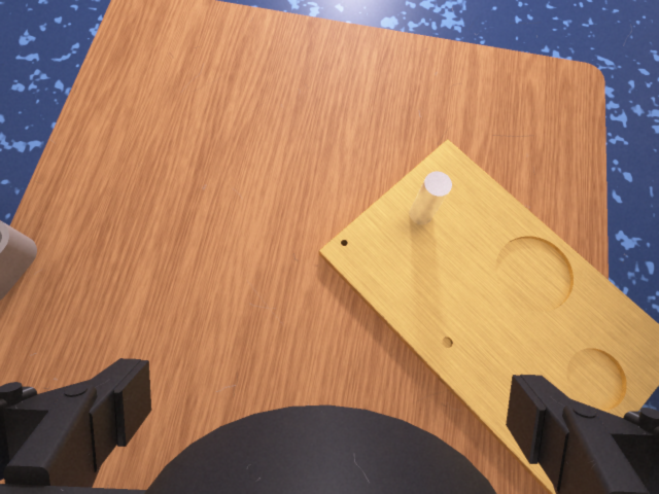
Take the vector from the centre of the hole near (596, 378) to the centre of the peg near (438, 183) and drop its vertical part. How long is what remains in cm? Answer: 14 cm
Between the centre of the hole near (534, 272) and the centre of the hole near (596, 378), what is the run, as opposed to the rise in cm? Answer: 7 cm
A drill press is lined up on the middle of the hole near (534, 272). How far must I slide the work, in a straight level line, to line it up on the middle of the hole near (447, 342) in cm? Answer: 7 cm
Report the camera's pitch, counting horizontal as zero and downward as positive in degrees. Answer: 71 deg
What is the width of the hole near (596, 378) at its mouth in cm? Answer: 3 cm
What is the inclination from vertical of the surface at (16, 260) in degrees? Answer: 0 deg
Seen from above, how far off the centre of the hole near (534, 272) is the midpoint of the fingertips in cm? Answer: 15 cm
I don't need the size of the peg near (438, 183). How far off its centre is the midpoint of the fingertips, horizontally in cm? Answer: 13 cm
